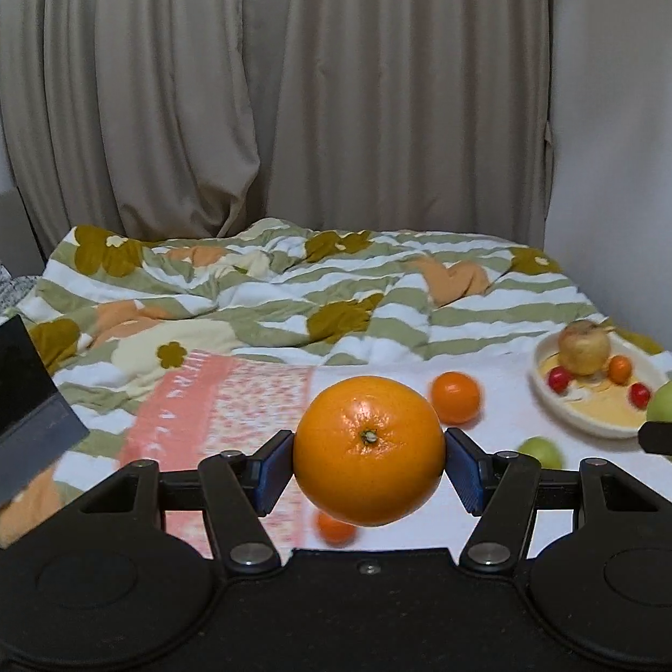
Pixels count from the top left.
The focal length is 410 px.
Tell me how wide the large orange is.

52 mm

Checking: how far is the large orange from my camera right now?

125 mm

